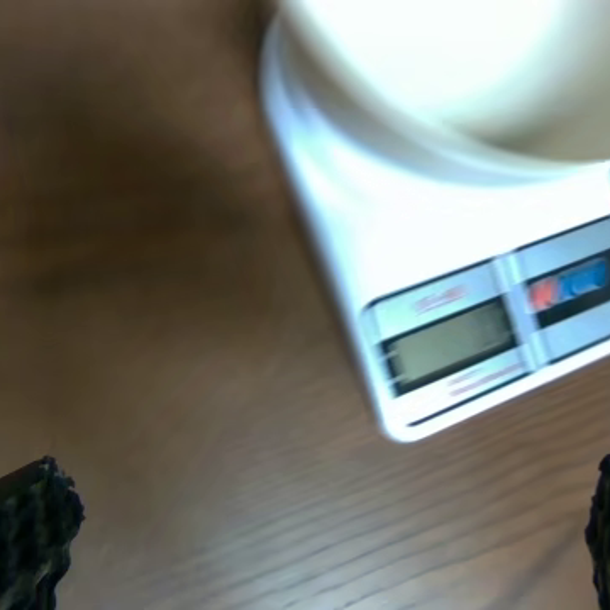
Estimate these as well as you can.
- Distance the end effector must still advance to come level with the white scale located at (493, 278)? (Unit: cm)
= 15.9
- Sideways adjustment for the white scale located at (493, 278)? (Unit: cm) Count right as positive.
= 7.0
